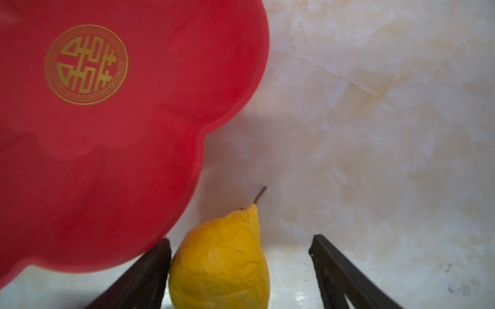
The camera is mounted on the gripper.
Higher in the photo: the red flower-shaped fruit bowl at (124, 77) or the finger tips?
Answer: The red flower-shaped fruit bowl at (124, 77) is higher in the photo.
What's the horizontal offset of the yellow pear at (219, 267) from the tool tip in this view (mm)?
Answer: Roughly 10 mm to the left for the yellow pear.
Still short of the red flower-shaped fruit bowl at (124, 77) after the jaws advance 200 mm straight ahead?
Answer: no
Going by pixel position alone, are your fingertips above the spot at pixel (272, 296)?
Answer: Yes.
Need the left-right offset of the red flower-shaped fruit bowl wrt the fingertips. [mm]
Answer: It comes to 89 mm to the left.
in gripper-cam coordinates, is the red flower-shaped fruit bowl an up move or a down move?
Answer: Move up in the image.
